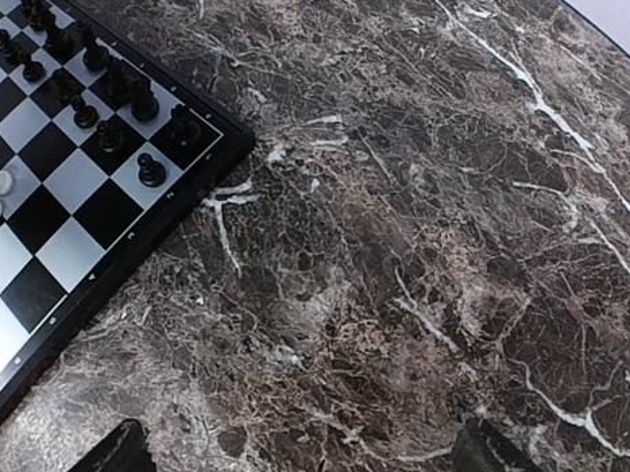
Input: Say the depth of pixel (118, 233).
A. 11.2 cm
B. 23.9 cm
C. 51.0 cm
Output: B. 23.9 cm
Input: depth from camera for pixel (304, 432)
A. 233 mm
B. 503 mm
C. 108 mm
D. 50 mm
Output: A. 233 mm
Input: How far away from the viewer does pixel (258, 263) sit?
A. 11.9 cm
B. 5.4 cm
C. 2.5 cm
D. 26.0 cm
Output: D. 26.0 cm
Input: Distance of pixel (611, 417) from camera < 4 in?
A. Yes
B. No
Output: B. No
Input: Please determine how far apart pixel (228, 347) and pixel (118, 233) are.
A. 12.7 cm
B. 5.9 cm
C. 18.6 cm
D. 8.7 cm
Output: D. 8.7 cm
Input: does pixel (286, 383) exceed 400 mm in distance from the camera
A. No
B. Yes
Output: A. No
